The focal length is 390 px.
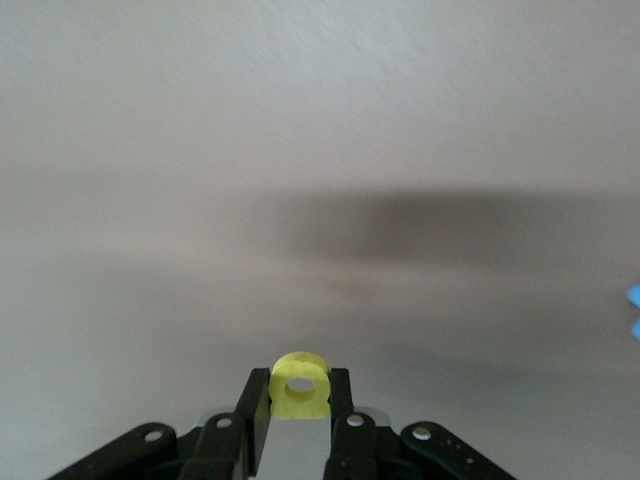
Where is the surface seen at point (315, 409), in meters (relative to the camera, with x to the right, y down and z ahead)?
(-0.003, 0.065, 0.153)

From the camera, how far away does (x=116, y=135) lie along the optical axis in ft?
0.576

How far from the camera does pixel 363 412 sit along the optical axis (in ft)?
0.392

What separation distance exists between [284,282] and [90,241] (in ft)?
0.335

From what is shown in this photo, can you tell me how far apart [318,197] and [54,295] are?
157 millimetres

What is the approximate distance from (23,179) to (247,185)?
0.117m

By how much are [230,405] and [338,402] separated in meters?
0.104

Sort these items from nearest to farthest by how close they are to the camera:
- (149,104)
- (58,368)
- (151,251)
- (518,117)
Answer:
1. (518,117)
2. (149,104)
3. (151,251)
4. (58,368)

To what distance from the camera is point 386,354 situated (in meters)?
0.186

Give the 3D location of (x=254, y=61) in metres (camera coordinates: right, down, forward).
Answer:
(-0.028, -0.074, 0.156)

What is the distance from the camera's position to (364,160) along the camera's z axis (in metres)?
0.161

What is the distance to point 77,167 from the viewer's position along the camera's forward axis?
18.4cm

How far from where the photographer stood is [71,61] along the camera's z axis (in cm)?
16.9

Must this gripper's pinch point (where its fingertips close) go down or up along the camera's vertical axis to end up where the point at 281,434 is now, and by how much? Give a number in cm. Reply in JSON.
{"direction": "down", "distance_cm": 4.2}

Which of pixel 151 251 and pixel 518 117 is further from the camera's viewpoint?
pixel 151 251

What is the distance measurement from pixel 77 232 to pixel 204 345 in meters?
0.086

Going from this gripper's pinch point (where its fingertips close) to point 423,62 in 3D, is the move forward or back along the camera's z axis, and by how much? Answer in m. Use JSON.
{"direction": "back", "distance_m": 0.018}

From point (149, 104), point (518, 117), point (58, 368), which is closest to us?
point (518, 117)

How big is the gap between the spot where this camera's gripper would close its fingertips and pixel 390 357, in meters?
0.049

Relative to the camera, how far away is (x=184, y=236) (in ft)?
0.607

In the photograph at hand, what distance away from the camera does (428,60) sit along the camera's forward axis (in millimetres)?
145

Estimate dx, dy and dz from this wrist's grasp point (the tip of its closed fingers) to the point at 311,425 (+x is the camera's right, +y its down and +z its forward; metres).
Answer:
(0.004, 0.035, 0.042)

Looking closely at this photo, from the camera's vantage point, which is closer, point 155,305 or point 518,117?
point 518,117

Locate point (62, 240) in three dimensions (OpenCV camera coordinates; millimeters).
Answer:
(-134, -2, 197)

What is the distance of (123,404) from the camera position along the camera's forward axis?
0.736 feet

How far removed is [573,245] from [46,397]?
0.295 meters
